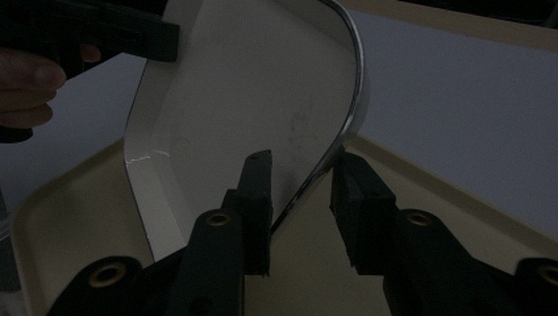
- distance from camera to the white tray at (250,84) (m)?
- 0.147 m
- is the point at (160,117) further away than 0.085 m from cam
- yes
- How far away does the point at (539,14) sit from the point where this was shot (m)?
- 1.374 m
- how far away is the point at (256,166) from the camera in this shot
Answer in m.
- 0.092 m
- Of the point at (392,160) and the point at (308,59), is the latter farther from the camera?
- no
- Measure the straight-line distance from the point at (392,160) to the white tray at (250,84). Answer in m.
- 0.137 m
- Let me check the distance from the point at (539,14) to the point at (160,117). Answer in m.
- 1.896 m
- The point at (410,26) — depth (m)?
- 0.378 m
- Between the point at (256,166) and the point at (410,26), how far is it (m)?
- 0.382 m
